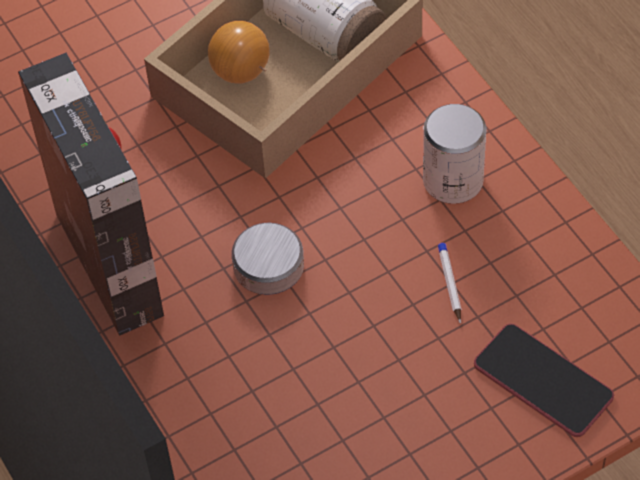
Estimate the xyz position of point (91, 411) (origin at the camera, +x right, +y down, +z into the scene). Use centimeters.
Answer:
(-20.3, 15.2, 167.3)

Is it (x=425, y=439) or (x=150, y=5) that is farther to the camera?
(x=150, y=5)

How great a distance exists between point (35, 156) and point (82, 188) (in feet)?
1.295

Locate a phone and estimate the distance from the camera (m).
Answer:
[544, 380], 2.139 m

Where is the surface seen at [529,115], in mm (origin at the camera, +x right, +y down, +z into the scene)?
(372, -221, 3346)

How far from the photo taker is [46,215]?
90.67 inches

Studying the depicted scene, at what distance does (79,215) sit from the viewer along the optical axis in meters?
2.084

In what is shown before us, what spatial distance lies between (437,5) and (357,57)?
119.7cm

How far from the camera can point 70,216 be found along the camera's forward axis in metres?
2.167

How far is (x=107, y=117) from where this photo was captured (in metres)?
2.385

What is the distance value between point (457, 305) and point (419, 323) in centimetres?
4.9

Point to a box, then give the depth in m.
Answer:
(93, 192), 1.974 m

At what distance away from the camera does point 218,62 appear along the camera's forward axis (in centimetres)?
235.5

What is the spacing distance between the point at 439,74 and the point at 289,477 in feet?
1.964

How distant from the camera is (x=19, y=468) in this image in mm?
2745

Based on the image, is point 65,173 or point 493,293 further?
point 493,293

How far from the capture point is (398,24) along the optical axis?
93.24 inches

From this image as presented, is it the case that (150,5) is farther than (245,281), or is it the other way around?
(150,5)

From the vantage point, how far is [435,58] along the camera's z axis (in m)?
2.419
